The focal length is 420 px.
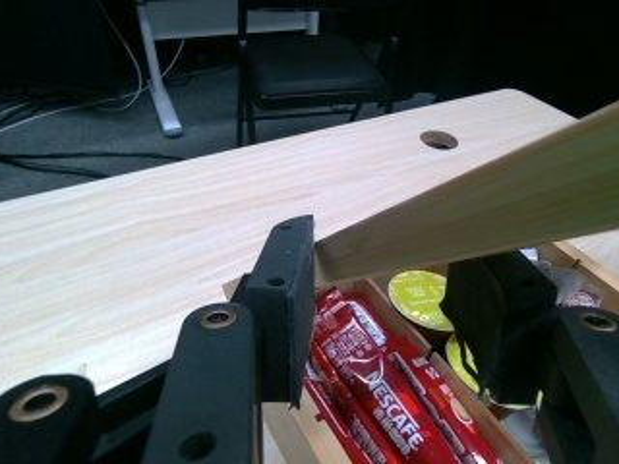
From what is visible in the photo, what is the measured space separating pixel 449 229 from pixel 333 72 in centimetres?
121.6

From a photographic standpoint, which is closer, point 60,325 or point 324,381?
point 324,381

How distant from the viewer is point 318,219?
16.15 inches

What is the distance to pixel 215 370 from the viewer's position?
6.0 centimetres

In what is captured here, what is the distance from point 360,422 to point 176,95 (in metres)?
2.05

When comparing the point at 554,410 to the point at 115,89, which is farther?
the point at 115,89

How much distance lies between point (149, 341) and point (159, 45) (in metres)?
2.08

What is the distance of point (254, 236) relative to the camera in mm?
388

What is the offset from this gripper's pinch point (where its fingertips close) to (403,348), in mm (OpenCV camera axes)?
(29, 53, 103)

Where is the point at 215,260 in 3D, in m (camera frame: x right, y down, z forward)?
(-0.079, 0.024, 0.366)

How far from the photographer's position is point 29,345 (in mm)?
302

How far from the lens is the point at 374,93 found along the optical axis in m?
1.19

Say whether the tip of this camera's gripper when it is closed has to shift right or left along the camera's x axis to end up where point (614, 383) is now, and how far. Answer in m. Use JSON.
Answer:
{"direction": "right", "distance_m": 0.021}

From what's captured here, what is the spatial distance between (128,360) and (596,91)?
1312mm

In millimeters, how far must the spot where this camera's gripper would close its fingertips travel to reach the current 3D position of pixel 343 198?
329

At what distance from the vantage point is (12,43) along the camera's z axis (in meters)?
1.61

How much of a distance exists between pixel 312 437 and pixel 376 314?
0.252ft

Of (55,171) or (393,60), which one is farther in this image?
(55,171)

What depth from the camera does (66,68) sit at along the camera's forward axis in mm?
1640

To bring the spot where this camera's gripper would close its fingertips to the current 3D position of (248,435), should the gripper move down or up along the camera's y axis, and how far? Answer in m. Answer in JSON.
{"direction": "down", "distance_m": 0.016}

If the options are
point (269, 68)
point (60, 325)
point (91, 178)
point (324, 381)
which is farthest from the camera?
point (91, 178)

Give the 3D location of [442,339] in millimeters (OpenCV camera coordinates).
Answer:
(74, 60, 228)

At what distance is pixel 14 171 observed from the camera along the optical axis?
150.4 centimetres

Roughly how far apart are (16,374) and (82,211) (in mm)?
165

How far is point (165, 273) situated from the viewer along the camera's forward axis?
1.158ft

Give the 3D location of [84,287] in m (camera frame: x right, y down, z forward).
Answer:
(-0.173, 0.043, 0.341)

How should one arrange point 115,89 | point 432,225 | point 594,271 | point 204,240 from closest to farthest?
point 432,225 → point 594,271 → point 204,240 → point 115,89
